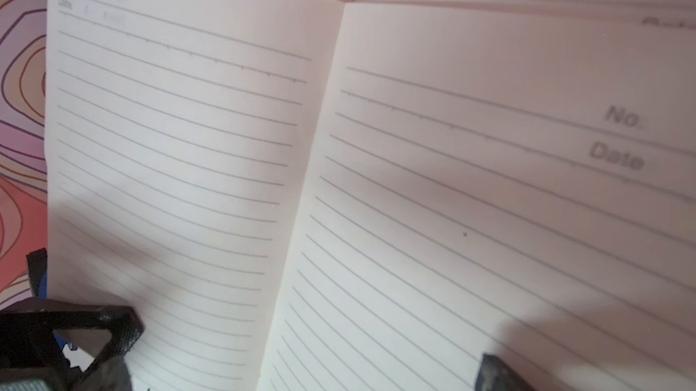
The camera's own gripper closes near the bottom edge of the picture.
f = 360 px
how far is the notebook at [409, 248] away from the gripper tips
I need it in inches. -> 2.1 in
